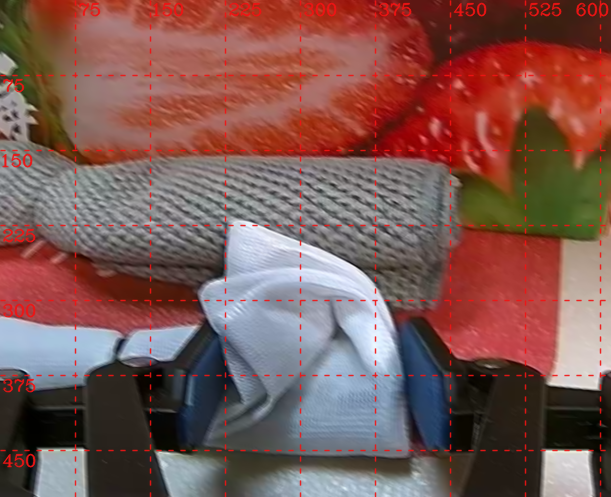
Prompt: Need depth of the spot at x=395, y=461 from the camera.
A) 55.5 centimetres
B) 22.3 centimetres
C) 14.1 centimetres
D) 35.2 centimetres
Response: C) 14.1 centimetres

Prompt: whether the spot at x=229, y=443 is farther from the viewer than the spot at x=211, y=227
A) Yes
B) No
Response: B) No

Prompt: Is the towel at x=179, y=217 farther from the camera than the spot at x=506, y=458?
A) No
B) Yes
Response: B) Yes

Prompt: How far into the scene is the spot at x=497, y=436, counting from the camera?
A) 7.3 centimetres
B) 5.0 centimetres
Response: A) 7.3 centimetres

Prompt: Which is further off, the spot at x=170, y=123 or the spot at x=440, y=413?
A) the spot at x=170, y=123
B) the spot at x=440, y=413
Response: A) the spot at x=170, y=123

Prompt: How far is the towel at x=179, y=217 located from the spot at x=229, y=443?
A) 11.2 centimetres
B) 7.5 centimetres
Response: B) 7.5 centimetres

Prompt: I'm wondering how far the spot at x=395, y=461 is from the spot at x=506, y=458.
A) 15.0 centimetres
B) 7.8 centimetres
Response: B) 7.8 centimetres

